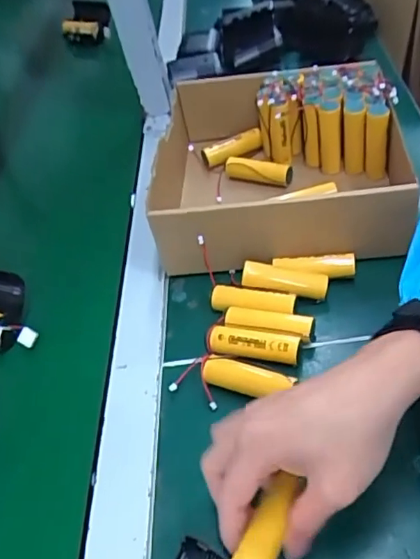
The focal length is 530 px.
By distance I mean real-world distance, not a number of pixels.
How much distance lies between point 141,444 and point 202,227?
18.2 centimetres

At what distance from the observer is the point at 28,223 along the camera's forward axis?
3.865ft

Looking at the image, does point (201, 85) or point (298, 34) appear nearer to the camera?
point (201, 85)

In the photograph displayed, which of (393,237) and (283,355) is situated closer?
(283,355)

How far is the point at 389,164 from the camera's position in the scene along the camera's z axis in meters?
0.537

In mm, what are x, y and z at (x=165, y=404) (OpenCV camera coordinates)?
(-32, 95, 398)

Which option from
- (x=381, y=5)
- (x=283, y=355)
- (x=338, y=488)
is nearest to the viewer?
(x=338, y=488)

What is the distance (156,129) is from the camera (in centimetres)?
70.7

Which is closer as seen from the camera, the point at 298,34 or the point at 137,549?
the point at 137,549

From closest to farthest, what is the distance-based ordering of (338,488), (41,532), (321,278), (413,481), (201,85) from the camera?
(338,488), (413,481), (321,278), (201,85), (41,532)

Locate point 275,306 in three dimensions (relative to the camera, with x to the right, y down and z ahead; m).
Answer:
(0.054, 0.023, 0.427)

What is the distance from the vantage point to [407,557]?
0.289 meters

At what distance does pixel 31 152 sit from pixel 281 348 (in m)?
0.941

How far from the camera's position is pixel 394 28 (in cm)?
105.3

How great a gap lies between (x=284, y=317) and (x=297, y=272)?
49mm

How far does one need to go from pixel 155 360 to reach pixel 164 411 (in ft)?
0.174

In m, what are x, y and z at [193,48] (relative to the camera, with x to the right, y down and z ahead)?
(-0.020, -0.343, 0.828)

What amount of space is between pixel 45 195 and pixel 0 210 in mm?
106

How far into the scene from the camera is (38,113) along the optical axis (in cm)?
113.6

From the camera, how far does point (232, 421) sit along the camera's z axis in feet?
1.032

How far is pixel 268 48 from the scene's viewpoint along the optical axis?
30.46 inches

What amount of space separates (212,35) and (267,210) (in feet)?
1.566

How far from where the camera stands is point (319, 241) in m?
0.452
